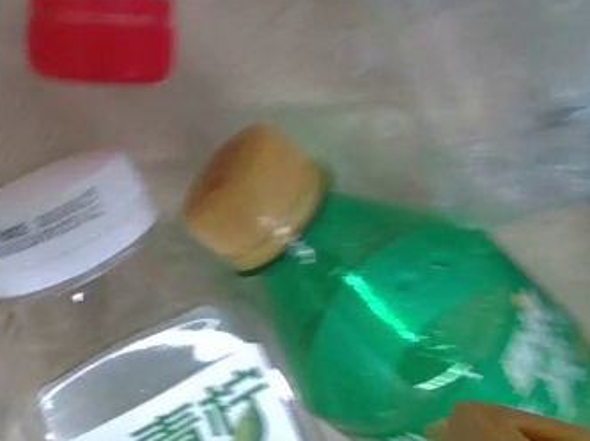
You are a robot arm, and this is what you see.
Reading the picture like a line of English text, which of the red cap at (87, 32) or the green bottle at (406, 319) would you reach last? the green bottle
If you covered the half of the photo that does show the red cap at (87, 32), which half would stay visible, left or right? right
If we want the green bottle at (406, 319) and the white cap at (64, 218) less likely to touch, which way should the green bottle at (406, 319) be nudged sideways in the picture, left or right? right
